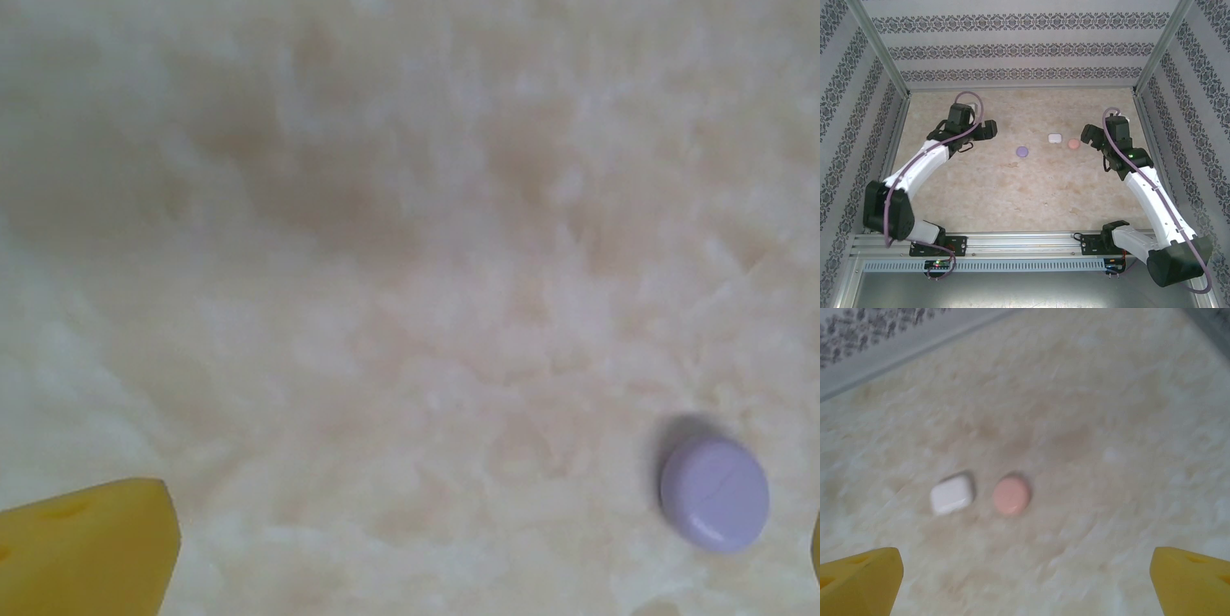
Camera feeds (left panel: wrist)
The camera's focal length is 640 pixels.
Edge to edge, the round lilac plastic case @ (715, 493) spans 2.0 inches.
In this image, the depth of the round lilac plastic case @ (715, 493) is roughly 10.7 inches.
